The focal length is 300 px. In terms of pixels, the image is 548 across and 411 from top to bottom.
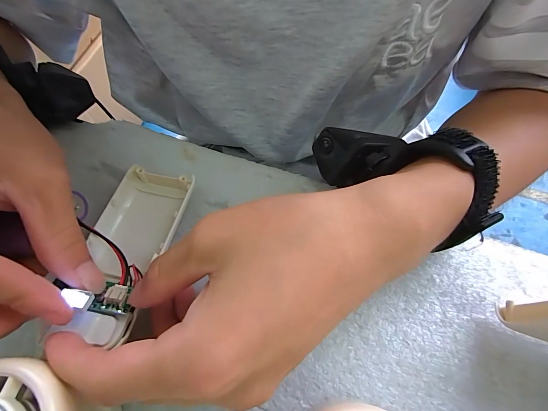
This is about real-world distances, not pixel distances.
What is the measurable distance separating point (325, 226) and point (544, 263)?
0.511 ft

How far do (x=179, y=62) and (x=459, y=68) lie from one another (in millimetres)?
214

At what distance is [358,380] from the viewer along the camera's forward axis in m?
0.14

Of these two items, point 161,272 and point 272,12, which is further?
point 272,12

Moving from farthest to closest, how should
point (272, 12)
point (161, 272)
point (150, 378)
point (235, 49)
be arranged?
point (235, 49) → point (272, 12) → point (161, 272) → point (150, 378)

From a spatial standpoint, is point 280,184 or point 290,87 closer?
point 280,184

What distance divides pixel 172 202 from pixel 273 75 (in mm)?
117

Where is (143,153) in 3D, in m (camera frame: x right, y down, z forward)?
(-0.092, -0.037, 0.210)

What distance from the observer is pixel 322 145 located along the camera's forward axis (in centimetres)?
18.3

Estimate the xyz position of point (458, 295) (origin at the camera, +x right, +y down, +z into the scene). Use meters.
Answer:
(0.100, 0.049, 0.162)

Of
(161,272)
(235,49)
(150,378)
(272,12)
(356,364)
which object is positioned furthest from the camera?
(235,49)

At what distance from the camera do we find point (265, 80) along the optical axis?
0.22 metres

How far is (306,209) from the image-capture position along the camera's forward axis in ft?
0.37

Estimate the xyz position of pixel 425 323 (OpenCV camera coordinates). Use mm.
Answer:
(79, 61, 156)

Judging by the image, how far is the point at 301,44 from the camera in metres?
0.20

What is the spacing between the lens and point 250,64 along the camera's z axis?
215mm

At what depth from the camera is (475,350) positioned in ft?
0.49

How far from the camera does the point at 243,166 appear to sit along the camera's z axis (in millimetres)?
206

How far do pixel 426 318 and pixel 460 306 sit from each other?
0.067 feet

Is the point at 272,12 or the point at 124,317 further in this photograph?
the point at 272,12

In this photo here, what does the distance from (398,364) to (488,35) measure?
20.3 cm

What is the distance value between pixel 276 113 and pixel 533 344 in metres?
0.21

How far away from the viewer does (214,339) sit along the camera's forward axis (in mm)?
92
